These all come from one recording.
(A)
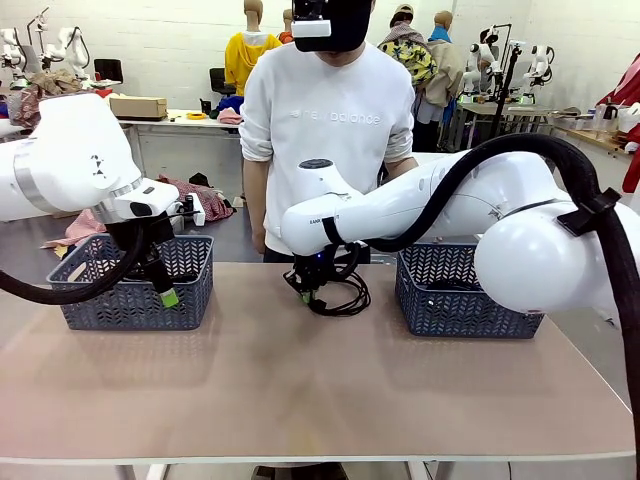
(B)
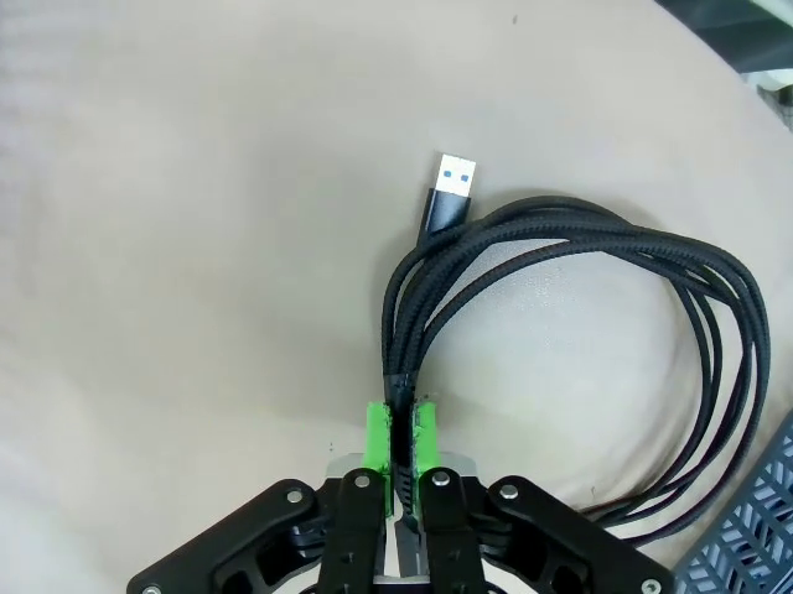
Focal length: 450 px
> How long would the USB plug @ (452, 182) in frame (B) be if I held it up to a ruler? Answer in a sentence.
The real-world length of the USB plug @ (452, 182) in frame (B) comes to approximately 2.6cm.
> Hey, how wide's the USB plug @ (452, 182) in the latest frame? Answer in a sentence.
For the USB plug @ (452, 182) in the latest frame, the width is 1.4cm.
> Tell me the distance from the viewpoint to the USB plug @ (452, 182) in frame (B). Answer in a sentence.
The z-distance from the camera to the USB plug @ (452, 182) in frame (B) is 14.3cm.
